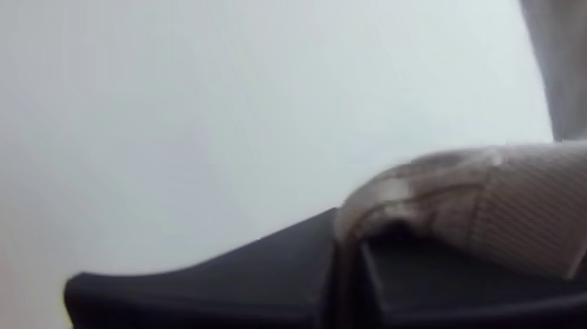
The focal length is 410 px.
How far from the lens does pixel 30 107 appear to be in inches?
20.70

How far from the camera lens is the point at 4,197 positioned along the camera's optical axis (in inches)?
19.61

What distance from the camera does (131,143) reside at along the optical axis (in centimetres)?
55.9

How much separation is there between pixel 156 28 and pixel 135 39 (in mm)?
38

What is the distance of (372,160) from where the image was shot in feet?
2.103

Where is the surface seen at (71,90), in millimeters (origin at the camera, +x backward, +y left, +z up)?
(-546, 340, 101)

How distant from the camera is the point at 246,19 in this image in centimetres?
62.9

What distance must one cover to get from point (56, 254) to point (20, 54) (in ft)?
1.018

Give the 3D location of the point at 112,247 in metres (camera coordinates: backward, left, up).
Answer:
(-0.530, 0.256, -0.121)

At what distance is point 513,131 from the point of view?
728 millimetres

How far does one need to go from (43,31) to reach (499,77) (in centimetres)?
85.3

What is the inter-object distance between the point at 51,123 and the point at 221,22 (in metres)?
0.313

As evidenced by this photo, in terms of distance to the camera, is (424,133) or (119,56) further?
(424,133)

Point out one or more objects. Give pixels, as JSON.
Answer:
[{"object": "t-shirt", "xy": [537, 199]}]

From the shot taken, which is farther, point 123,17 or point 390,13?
point 390,13

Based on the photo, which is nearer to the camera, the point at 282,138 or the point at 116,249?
the point at 116,249

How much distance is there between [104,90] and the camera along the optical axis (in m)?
0.559

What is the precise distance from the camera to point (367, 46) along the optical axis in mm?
675
